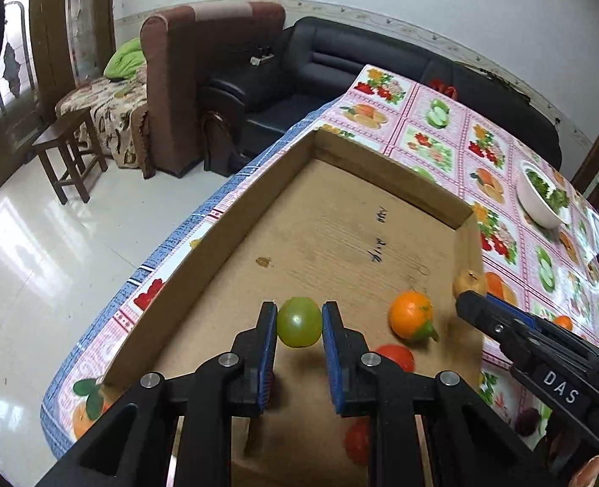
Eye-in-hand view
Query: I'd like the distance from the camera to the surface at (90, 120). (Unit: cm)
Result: 107.0
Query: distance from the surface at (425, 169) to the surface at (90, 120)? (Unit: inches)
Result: 68.6
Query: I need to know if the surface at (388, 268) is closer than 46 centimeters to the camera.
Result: Yes
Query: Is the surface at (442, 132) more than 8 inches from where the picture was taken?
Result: Yes
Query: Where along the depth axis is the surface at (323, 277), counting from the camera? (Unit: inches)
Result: 7.9
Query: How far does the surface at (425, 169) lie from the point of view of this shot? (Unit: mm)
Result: 334
